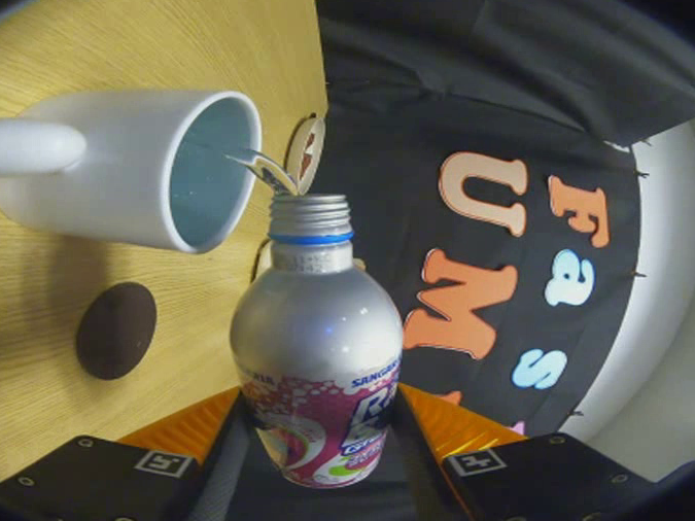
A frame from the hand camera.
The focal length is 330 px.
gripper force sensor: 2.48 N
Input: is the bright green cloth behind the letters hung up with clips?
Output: The cloth is black, not green.
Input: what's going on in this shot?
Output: A gripper holds a silver bottle with a colorful label and pours liquid into a white mug on a wooden surface, with big cutout letters on a black cloth nearby.
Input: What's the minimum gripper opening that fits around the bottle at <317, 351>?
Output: Around 6.2 centimeters, I'd say.
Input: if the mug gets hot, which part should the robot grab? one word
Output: Handle
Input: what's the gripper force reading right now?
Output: 2.48 N
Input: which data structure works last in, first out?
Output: A stack
